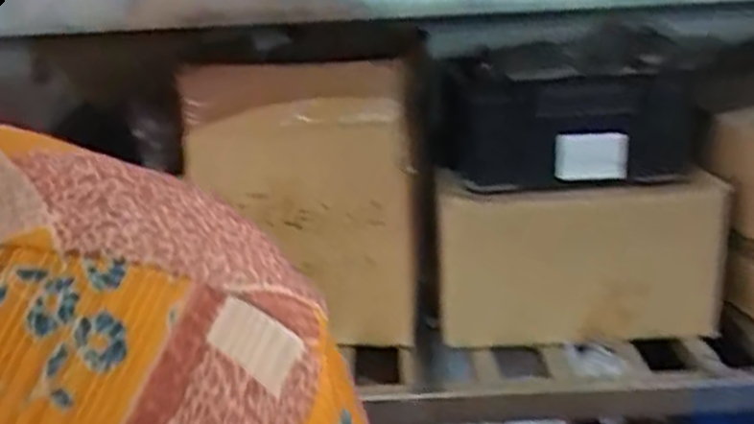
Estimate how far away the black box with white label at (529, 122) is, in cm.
91.1
